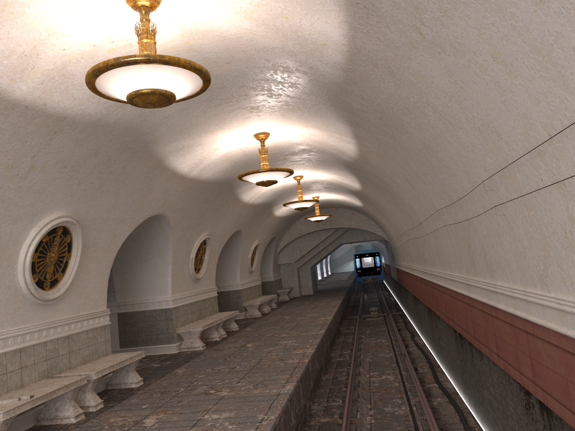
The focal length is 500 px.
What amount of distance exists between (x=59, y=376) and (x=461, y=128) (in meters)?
5.86

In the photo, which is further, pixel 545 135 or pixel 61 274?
pixel 61 274

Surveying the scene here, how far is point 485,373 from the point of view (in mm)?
6692

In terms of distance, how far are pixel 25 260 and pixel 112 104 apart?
2.21 m

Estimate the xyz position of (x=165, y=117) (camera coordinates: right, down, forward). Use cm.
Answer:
(-168, -136, 687)

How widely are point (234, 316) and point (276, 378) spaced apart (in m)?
6.55

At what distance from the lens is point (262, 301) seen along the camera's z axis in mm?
17100

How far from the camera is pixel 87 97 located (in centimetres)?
549

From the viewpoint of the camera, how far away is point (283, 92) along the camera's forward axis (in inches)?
263

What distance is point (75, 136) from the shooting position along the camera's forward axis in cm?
594

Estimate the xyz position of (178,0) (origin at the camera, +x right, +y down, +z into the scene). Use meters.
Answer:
(-0.94, -1.86, 4.30)

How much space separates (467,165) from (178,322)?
8235 millimetres

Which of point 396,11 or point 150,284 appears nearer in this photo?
point 396,11

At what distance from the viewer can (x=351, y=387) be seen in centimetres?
989

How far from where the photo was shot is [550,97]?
101 inches

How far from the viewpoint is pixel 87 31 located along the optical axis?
450 cm

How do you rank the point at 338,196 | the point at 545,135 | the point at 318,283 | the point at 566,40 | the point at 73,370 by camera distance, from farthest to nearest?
the point at 318,283 → the point at 338,196 → the point at 73,370 → the point at 545,135 → the point at 566,40

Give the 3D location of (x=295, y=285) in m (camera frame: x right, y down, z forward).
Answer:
(0.38, 3.50, 24.70)

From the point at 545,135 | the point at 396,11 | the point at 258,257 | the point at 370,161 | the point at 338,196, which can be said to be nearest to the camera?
the point at 545,135

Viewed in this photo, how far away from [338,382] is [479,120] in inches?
331

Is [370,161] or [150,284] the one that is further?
[150,284]

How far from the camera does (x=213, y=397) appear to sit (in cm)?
659

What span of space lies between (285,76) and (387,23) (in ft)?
8.33
